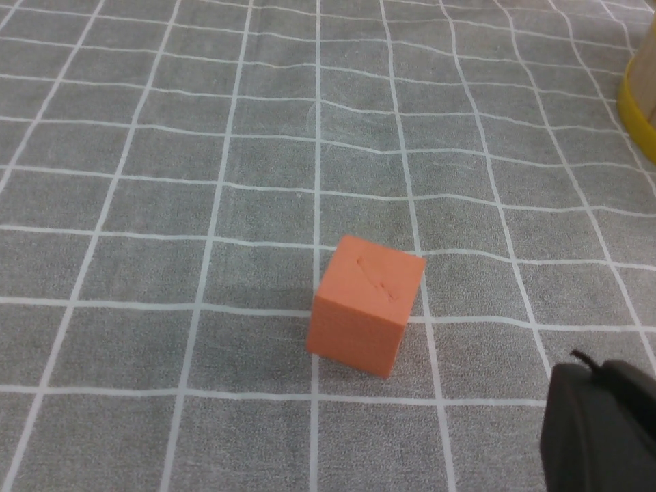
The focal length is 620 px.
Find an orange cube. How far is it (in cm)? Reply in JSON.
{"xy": [366, 306], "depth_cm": 22.2}
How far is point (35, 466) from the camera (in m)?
0.202
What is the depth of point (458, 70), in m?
0.417
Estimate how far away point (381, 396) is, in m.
0.236
